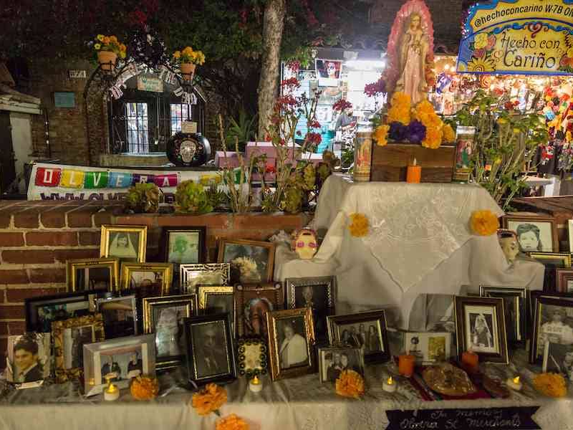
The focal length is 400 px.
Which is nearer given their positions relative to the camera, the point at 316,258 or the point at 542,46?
the point at 316,258

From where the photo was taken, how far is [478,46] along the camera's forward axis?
4.70 metres

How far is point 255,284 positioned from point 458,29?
7.00 m

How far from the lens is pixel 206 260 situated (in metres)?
2.08

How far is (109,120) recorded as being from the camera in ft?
26.7

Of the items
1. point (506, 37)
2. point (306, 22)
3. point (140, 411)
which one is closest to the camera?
point (140, 411)

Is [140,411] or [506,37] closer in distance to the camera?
[140,411]

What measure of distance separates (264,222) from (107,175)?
2.10 m

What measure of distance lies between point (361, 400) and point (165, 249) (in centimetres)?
116

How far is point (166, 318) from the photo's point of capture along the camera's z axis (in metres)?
1.78

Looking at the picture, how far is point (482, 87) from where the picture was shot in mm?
5003

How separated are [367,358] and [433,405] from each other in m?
0.32

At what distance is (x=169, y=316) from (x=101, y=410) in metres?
0.44

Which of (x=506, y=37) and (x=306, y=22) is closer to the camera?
(x=506, y=37)

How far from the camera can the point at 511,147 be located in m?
2.23

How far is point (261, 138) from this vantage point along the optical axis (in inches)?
184

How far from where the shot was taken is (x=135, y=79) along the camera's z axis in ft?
29.3

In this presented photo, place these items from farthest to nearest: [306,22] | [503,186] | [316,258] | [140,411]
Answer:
1. [306,22]
2. [503,186]
3. [316,258]
4. [140,411]

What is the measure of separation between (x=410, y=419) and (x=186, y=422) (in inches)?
34.3

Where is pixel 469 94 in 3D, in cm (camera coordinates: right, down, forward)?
(234, -154, 520)

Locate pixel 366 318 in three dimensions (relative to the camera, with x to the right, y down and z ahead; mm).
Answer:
(354, 460, 1789)

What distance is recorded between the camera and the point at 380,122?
1.95 meters

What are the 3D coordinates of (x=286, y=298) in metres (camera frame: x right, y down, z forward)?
(0.00, 0.40, 1.90)
